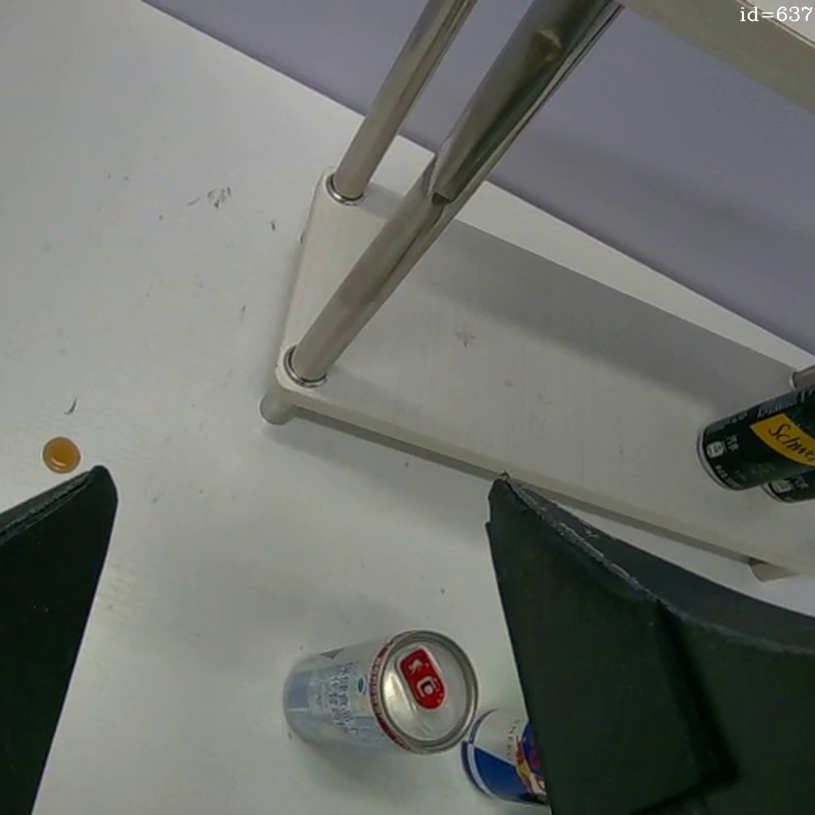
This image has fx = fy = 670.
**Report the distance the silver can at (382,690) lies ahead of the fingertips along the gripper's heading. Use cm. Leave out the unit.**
1.0

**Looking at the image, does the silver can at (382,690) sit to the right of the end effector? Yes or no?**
yes

